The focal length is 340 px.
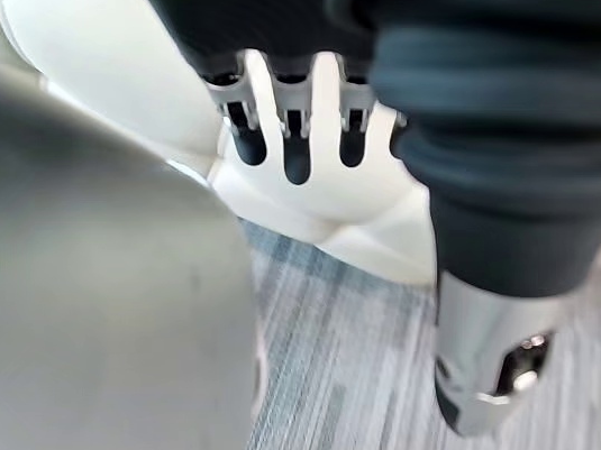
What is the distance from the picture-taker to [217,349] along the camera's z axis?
0.536 ft

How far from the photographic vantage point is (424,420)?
650mm

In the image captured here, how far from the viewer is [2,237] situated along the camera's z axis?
110mm

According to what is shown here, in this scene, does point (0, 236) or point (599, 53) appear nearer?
point (599, 53)

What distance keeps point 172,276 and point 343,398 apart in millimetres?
547

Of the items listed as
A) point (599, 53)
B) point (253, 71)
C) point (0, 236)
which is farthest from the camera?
point (253, 71)

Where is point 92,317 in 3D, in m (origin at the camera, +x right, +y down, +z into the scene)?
(-0.071, 0.032, 0.124)

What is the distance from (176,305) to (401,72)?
5.14 inches

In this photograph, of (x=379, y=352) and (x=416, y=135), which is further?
(x=379, y=352)

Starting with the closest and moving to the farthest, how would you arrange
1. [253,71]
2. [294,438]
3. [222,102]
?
[222,102] → [253,71] → [294,438]

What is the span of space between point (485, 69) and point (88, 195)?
134 mm

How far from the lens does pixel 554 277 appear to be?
60mm

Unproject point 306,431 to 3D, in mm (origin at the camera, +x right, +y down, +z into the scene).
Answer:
(11, 357, 582)

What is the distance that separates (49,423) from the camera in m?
0.110

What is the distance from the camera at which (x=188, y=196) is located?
0.194 metres

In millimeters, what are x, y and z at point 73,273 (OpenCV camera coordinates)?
(-76, 16, 122)

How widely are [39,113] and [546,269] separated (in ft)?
0.548

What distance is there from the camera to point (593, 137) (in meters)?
0.050

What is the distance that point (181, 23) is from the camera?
2.97 inches

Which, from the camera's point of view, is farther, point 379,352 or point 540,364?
point 379,352

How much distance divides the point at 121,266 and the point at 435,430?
2.407ft

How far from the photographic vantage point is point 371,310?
0.680 metres

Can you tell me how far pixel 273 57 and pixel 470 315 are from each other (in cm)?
7.2
